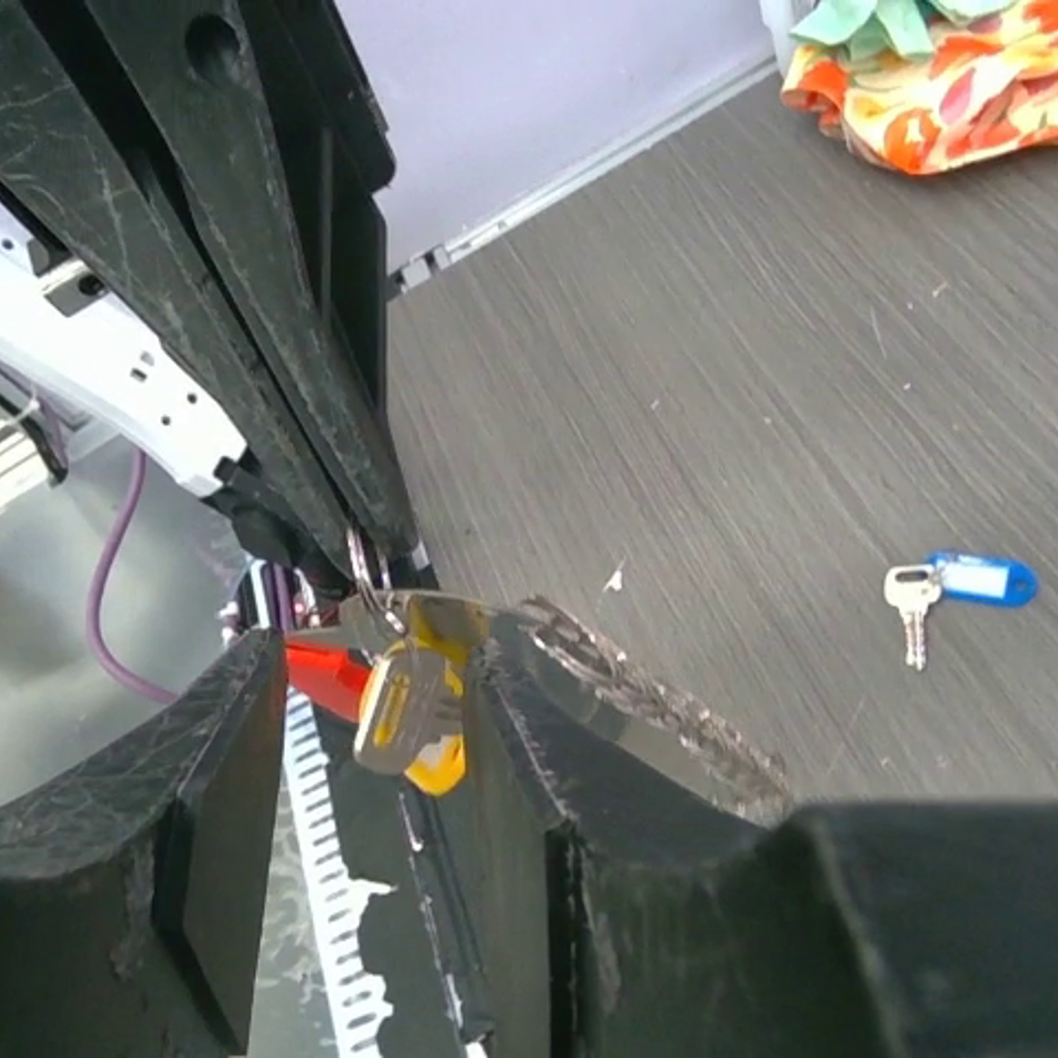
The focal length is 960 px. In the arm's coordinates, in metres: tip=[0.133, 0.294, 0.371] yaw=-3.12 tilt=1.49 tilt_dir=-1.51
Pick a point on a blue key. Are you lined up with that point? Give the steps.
Blue key: pixel (981, 578)
Where the gripper would land if lowered straight down: (745, 1003)
Error right in the picture ~ 0.146 m
Error up in the picture ~ 0.170 m
Picture right, in the arm's axes = (cos(yaw), sin(yaw)) = (cos(-3.12), sin(-3.12)) = (-1.000, -0.022)
Picture up, in the arm's axes = (-sin(yaw), cos(yaw)) = (0.022, -1.000)
Move = error right * picture right + error up * picture up = 0.146 * (-1.000, -0.022) + 0.170 * (0.022, -1.000) = (-0.142, -0.173) m
Target = tip + move = (0.133, 0.294) + (-0.142, -0.173) = (-0.009, 0.121) m
Length of the move = sqrt((-0.142)**2 + (-0.173)**2) = 0.224 m
Lined up (within 0.02 m)? 0.224 >= 0.02, so no
